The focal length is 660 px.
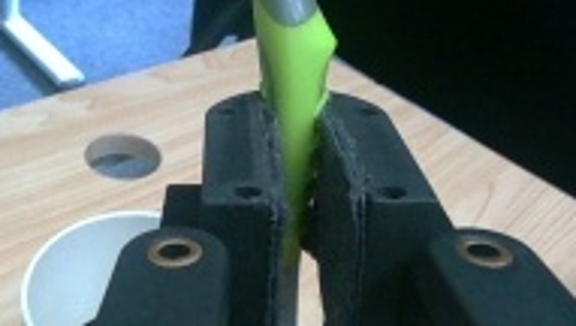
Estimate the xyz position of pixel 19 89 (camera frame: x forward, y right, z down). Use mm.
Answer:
(1494, -637, -175)

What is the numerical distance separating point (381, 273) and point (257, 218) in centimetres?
1.7

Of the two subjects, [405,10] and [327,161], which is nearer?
[327,161]

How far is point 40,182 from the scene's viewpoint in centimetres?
38.8

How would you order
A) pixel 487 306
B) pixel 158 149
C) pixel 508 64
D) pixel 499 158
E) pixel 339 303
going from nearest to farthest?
pixel 487 306, pixel 339 303, pixel 158 149, pixel 499 158, pixel 508 64

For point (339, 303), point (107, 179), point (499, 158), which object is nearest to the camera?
point (339, 303)

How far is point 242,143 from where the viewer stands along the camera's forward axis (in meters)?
0.093

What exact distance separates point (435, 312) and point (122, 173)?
14.32 inches

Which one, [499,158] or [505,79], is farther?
[505,79]

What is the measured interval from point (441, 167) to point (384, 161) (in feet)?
1.373

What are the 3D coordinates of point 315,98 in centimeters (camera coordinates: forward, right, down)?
(10.3, 0.4, -1.0)

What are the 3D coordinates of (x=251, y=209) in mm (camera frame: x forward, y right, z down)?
(79, -5, 6)

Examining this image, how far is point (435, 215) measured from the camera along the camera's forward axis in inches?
3.21

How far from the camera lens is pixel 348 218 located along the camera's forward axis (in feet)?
0.276

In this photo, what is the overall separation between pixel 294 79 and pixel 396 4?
1337mm

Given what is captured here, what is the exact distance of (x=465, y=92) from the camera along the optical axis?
1342 mm

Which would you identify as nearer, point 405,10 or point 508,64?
point 508,64

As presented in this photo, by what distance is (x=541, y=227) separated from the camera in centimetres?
46.4

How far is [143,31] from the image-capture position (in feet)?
5.913

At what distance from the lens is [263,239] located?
0.080 meters

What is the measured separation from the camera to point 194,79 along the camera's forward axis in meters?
0.519

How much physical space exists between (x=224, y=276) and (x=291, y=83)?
40 millimetres

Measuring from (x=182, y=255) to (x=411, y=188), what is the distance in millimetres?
30
